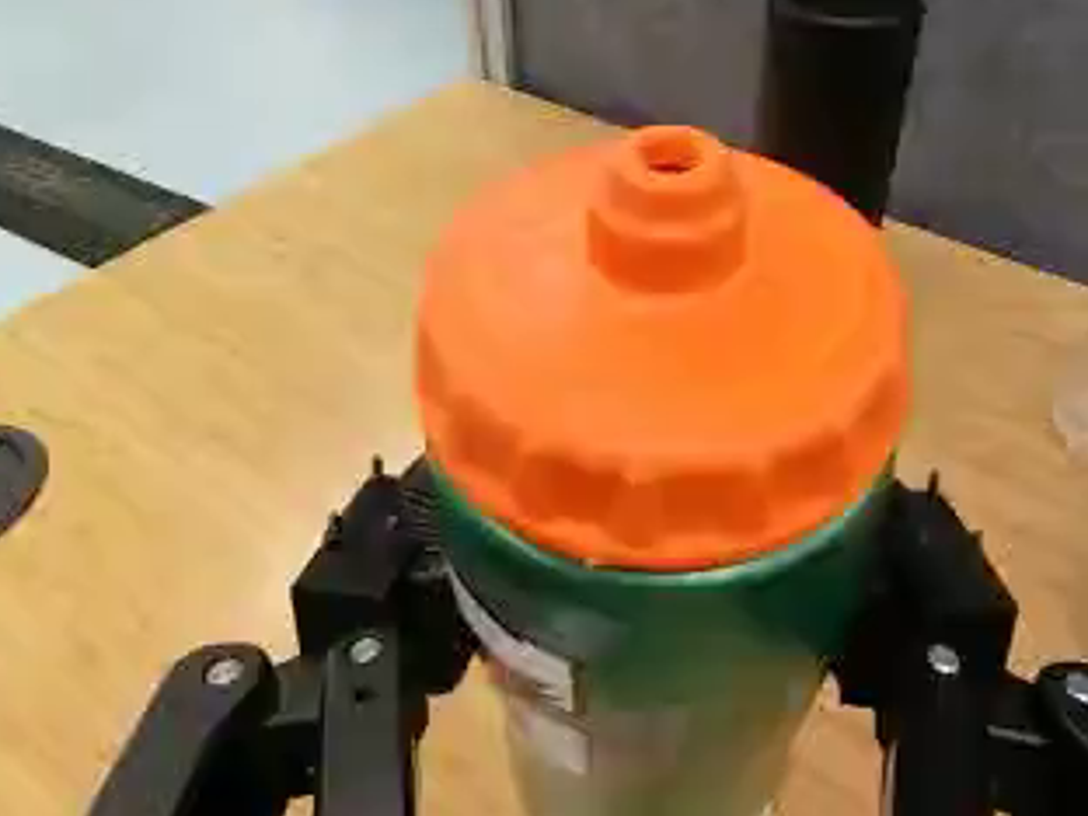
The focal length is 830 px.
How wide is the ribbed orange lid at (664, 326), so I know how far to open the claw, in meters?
That'd be about 0.059 m.

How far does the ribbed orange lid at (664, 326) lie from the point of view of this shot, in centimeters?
I'd estimate 9.7 cm.

